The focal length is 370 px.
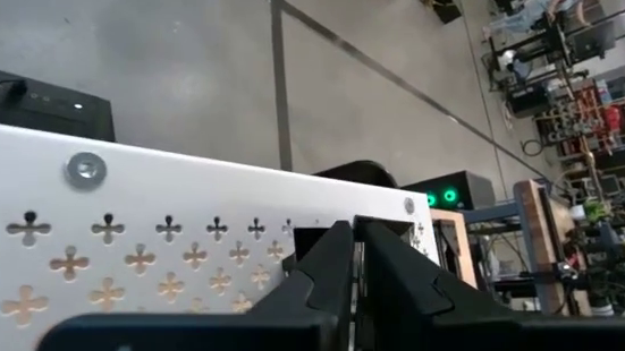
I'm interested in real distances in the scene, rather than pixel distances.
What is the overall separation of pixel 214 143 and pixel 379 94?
142.6 cm

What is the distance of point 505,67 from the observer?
16.273ft

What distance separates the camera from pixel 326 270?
0.239ft

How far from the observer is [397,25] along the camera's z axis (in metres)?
3.061

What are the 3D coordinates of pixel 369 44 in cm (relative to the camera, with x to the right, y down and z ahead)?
(40.3, -92.5, 257.9)

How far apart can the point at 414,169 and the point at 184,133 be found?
67.80 inches

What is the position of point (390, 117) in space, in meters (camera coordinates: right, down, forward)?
(0.544, -0.404, 2.525)

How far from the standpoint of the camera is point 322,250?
0.083 meters

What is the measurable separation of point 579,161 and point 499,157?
2124 mm

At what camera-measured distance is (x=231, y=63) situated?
159.7 cm

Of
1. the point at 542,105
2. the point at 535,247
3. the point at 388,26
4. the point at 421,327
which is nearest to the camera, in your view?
the point at 421,327

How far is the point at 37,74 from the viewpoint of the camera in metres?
1.046

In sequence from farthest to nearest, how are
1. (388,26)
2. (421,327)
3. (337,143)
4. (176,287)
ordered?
(388,26), (337,143), (176,287), (421,327)

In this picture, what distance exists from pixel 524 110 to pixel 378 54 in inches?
137.63

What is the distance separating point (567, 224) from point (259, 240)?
205.8cm

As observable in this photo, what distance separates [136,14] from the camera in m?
1.319

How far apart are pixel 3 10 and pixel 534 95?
5.622m

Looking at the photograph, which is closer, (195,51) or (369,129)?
(195,51)

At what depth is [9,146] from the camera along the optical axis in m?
0.084

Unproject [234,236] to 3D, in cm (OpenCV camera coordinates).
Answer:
(-2.6, 2.0, 12.2)

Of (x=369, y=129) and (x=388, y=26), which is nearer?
(x=369, y=129)

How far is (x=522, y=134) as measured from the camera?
5.190 meters

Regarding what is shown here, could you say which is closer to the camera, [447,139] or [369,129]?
[369,129]
